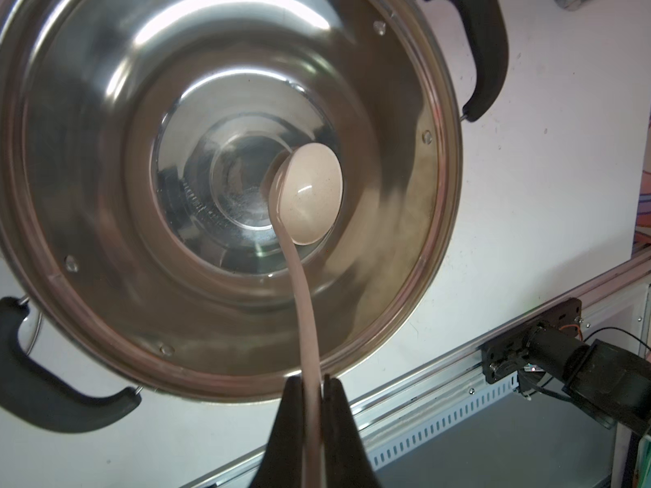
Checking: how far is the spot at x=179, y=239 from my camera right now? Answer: About 24 centimeters.
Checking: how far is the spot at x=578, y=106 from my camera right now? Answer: About 37 centimeters.
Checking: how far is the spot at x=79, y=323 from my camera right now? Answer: About 15 centimeters.
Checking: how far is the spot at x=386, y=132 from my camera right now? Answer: About 23 centimeters.
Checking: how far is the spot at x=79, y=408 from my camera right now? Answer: About 15 centimeters.
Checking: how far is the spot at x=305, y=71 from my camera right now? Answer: About 22 centimeters.
